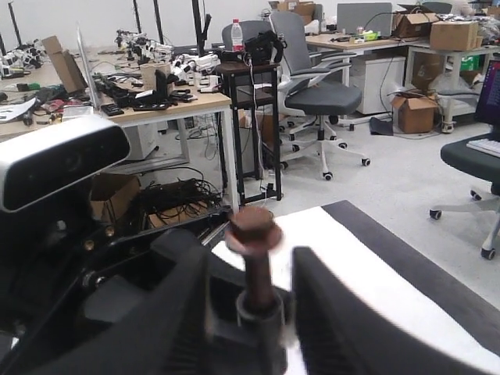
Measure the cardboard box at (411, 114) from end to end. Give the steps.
True size: about 32.9 cm
Opposite edges: (394, 114), (433, 114)
Size in the image = 433 - 394 = 39 px
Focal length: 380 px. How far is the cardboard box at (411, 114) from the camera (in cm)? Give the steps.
Distance = focal length * true size / size in the image = 380 * 32.9 / 39 = 320.6 cm
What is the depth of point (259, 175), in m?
2.777
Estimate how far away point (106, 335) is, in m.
0.072
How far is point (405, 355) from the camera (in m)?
0.065
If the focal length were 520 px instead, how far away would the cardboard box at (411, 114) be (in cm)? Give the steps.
Distance = focal length * true size / size in the image = 520 * 32.9 / 39 = 438.7 cm
